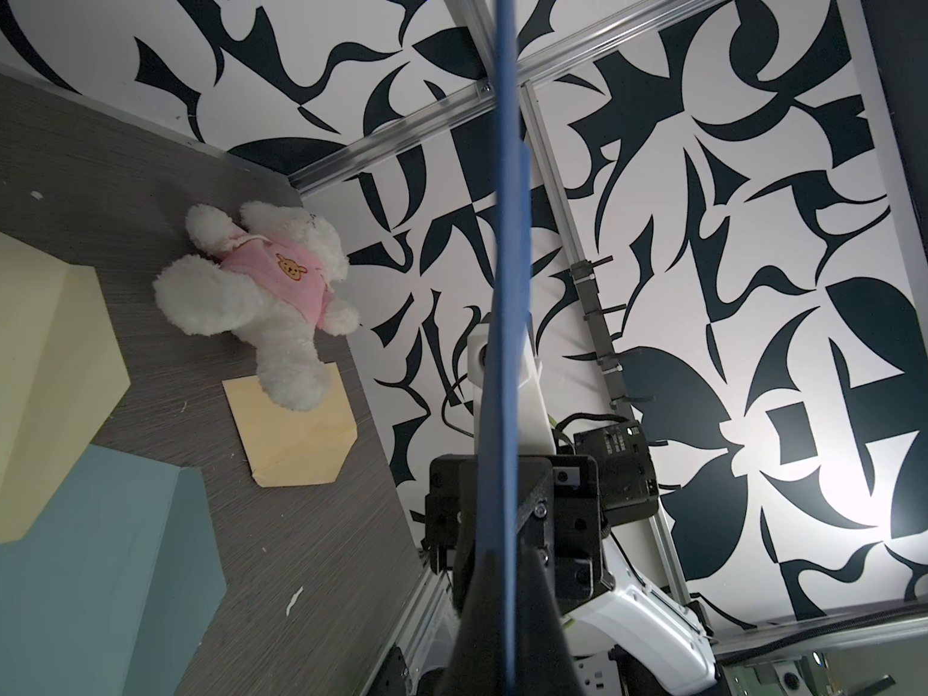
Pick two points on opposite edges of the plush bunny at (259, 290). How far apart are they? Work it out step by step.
Physical size: about 21.5 cm
Edges: (187, 255), (346, 333)
Size in the image = sqrt((346 - 187)^2 + (333 - 255)^2) = 177 px
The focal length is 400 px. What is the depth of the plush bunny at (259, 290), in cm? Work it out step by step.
Distance from the camera = focal length * physical size / size in the image = 400 * 21.5 / 177 = 48.6 cm
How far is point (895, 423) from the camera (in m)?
0.668
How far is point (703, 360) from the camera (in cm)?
71.2
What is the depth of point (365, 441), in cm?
71.3
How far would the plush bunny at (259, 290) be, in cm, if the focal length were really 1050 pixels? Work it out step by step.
Distance from the camera = focal length * physical size / size in the image = 1050 * 21.5 / 177 = 127.5 cm
